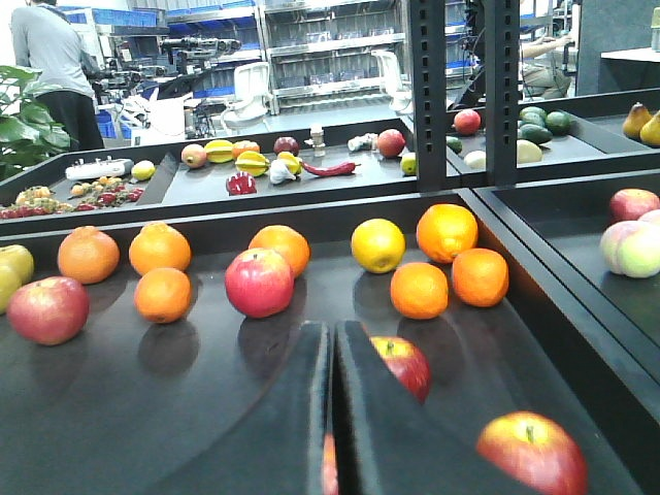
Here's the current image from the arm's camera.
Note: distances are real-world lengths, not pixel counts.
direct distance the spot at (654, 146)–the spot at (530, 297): 0.927 m
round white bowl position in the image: Not visible
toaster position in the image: Can't see any toaster
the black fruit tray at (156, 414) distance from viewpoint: 0.555 m
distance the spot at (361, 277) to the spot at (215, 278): 0.250 m
